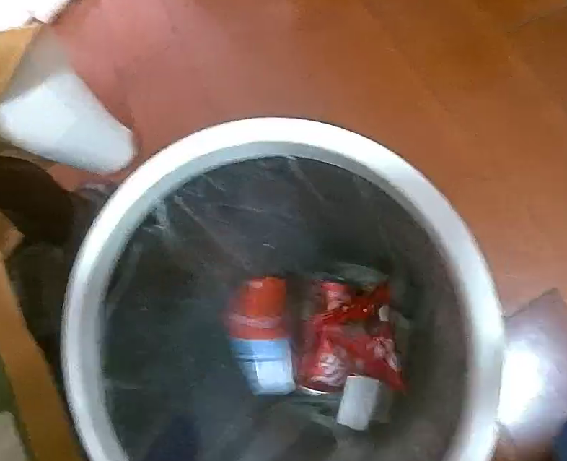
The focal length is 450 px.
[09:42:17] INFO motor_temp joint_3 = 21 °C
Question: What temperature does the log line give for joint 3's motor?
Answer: 21 °C

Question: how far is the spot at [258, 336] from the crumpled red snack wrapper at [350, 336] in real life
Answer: 3.4 in

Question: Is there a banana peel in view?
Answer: No, there is no banana peel in view.

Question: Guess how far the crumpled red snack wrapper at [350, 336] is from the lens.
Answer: 15.4 in

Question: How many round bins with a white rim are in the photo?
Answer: Just one.

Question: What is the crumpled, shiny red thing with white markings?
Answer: It looks like a crumpled plastic wrapper.

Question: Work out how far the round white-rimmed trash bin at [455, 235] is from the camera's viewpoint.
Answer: 7.2 in

